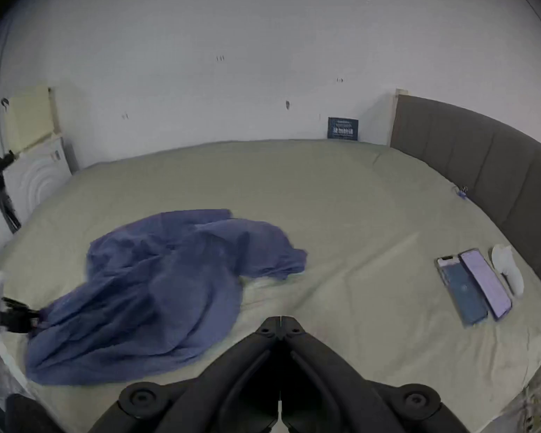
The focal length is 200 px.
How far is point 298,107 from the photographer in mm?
925

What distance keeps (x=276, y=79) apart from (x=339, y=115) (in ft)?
1.231

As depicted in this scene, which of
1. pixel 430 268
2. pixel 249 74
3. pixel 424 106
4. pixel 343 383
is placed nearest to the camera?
pixel 343 383

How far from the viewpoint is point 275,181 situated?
1.742 feet

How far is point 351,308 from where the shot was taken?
0.227m

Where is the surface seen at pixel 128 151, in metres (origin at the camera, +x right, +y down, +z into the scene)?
(-0.902, -0.427, 1.024)

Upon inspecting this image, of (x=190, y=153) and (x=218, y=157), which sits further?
(x=190, y=153)

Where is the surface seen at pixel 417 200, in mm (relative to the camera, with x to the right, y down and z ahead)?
(378, -49, 419)

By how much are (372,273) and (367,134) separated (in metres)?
0.978

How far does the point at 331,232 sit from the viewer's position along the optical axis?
13.78 inches

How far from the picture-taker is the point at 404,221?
36.1 cm

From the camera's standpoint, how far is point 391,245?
0.310 meters

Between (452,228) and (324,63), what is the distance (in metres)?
0.929

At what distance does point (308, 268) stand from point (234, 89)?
0.963 metres

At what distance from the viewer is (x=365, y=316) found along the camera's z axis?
21.6 cm

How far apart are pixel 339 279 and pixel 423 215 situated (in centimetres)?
29.0

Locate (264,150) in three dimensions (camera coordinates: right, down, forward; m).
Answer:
(-0.027, -0.272, 0.797)

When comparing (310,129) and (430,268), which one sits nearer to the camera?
(430,268)

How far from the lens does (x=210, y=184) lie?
54.2 cm

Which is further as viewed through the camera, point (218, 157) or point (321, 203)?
point (218, 157)

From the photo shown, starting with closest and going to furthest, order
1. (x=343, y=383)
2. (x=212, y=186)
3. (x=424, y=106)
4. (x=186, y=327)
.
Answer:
(x=343, y=383) → (x=186, y=327) → (x=212, y=186) → (x=424, y=106)

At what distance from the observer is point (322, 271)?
28.1 cm

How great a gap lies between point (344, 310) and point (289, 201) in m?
0.273
